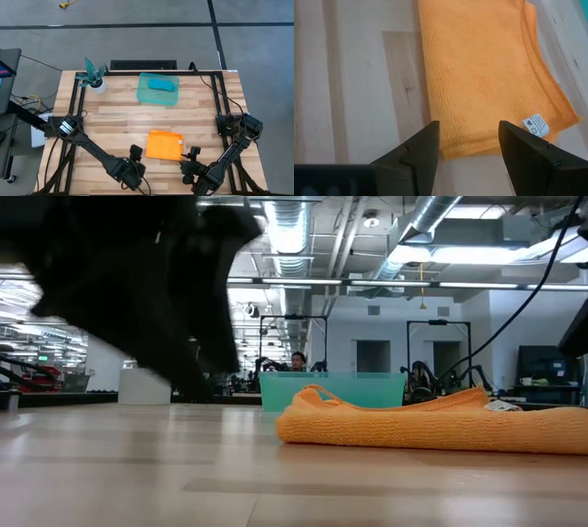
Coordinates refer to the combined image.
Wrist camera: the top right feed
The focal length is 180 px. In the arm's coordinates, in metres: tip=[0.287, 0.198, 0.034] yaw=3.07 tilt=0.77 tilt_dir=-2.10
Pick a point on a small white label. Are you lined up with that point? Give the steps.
Small white label: pixel (535, 126)
Going straight down, the gripper lands at: (447, 133)
Gap right in the image ≈ 0.087 m
Gap up in the image ≈ 0.010 m
Image right, in the arm's axes = (cos(yaw), sin(yaw)) = (cos(3.07), sin(3.07)) = (-0.997, 0.072)
Image up, in the arm's axes = (-sin(yaw), cos(yaw)) = (-0.072, -0.997)
Move = gap right · image right + gap up · image up = 0.087 · (-0.997, 0.072) + 0.010 · (-0.072, -0.997) = (-0.087, -0.004) m
Goal = tip + move = (0.287, 0.198) + (-0.087, -0.004) = (0.200, 0.194) m
Distance to move = √((-0.087)² + (-0.004)²) = 0.087 m
Lined up (within 0.02 m)? 0.087 ≥ 0.02, so no
